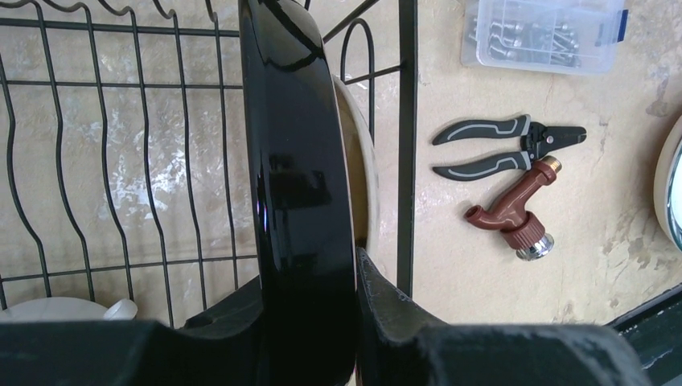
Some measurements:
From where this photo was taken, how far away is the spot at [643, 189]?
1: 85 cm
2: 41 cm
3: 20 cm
2
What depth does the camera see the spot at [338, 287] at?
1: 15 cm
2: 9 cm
2
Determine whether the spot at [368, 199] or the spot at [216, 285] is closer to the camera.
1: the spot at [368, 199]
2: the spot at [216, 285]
1
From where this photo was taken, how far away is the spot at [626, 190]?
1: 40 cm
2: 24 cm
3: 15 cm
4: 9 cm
1
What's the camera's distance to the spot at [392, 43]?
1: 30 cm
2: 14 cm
1
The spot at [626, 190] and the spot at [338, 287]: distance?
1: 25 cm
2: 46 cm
2
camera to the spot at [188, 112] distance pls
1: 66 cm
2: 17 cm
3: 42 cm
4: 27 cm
4
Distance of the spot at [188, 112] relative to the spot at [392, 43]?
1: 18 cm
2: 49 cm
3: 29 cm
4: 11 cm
1
